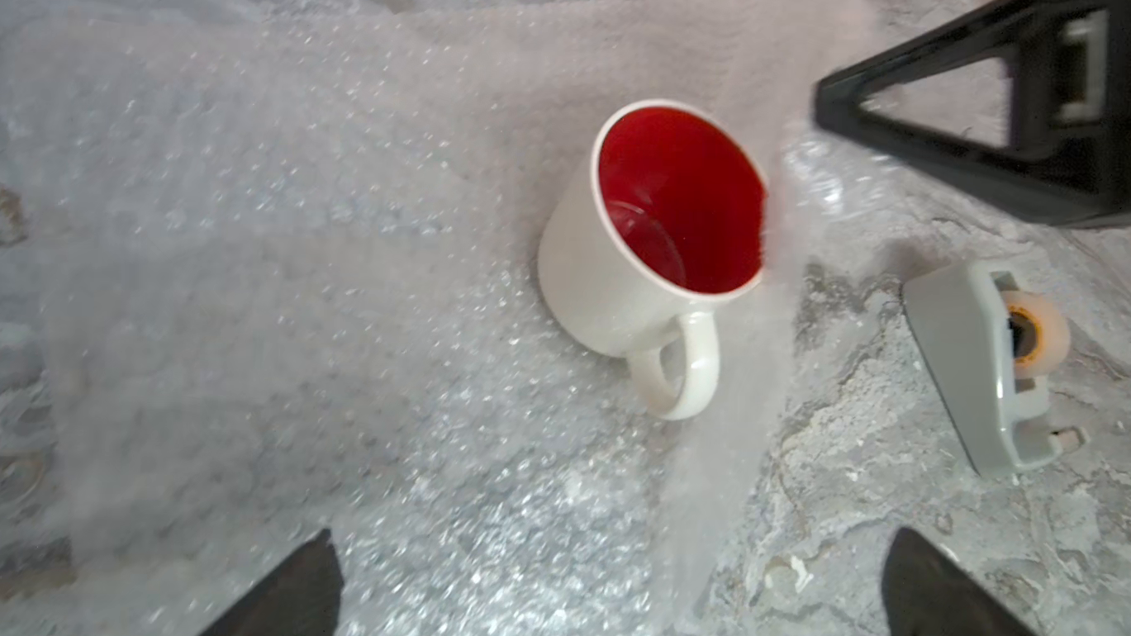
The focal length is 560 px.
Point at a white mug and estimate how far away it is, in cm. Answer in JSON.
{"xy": [585, 268], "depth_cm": 22.4}
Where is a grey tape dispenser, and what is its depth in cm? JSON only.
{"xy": [981, 368], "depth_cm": 31.2}
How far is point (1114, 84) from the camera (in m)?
0.14
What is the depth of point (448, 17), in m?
0.31
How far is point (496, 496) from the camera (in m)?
0.22
